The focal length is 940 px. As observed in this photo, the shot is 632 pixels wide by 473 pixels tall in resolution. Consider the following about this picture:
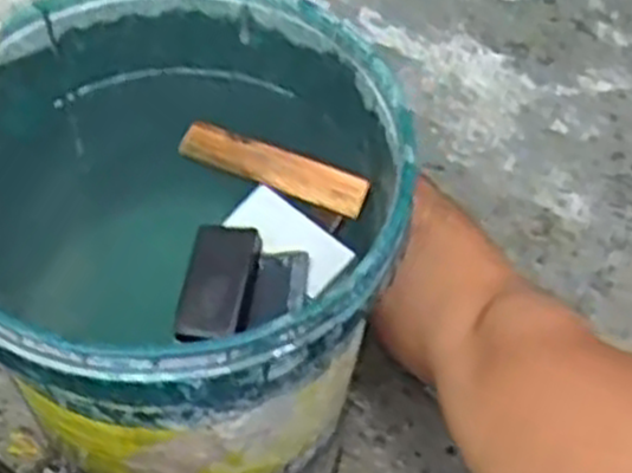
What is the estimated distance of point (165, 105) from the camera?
0.737 metres

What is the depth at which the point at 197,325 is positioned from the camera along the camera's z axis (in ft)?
1.876

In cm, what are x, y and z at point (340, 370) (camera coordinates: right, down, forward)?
(1.6, 9.1, 63.7)

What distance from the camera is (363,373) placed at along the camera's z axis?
0.833m

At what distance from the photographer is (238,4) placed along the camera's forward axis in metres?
0.660

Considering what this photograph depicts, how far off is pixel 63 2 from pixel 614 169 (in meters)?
0.605

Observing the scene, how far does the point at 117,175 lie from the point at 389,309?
25.0 centimetres

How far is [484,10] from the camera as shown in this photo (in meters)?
1.138

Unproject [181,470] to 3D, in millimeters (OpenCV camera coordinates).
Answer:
(-91, 158, 635)

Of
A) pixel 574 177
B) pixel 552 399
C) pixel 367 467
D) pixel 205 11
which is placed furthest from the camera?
pixel 574 177

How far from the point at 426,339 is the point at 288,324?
23.2 centimetres

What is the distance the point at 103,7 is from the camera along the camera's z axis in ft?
2.147

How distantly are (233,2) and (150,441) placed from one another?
307 mm

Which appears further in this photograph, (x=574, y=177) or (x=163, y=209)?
(x=574, y=177)

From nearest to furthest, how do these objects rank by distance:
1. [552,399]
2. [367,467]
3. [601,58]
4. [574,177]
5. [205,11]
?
[552,399] < [205,11] < [367,467] < [574,177] < [601,58]

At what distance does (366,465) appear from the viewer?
31.17 inches

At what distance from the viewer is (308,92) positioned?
2.276ft

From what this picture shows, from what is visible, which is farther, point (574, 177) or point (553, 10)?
point (553, 10)

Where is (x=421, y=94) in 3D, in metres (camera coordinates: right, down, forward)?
(0.119, -0.160, 1.054)

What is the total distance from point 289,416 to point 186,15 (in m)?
0.294

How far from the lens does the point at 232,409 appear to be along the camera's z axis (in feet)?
1.861

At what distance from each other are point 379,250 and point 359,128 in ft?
0.527

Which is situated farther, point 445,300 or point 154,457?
point 445,300
